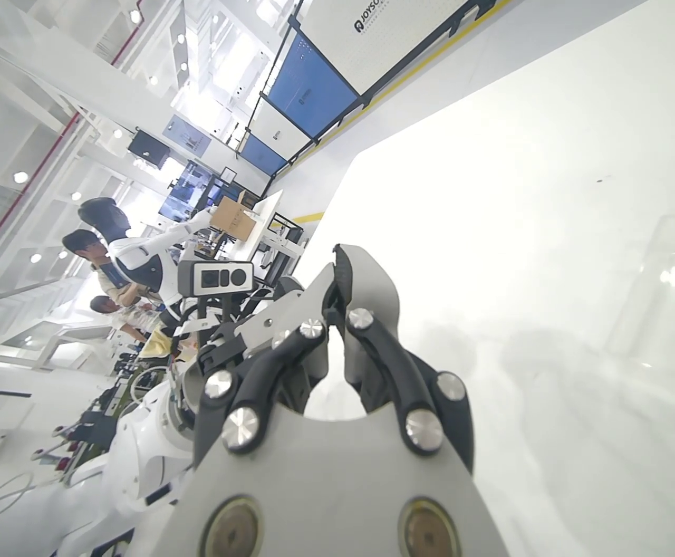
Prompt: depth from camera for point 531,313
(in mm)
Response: 207

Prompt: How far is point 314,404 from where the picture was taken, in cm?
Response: 36.0

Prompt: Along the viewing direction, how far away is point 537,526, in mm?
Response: 151

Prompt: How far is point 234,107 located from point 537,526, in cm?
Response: 582.9

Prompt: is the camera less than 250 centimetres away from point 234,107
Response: no

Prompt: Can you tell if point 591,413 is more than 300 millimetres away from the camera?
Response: no

